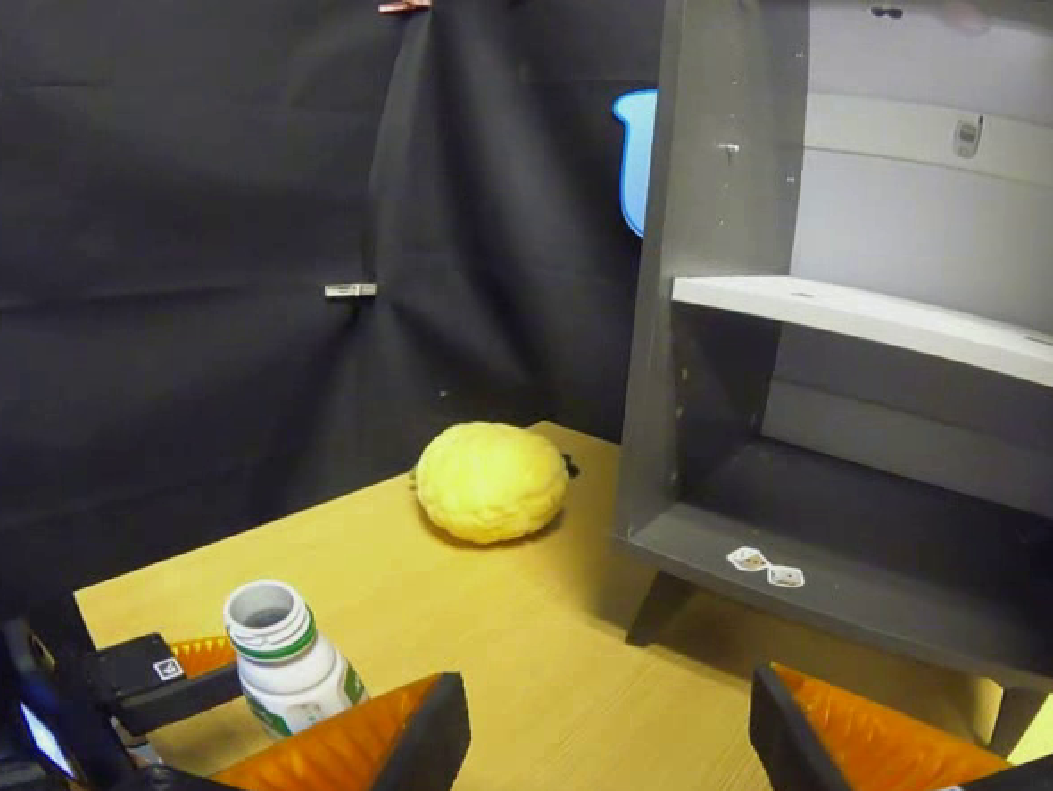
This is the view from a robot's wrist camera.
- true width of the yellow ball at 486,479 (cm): 16.5
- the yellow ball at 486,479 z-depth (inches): 21.5
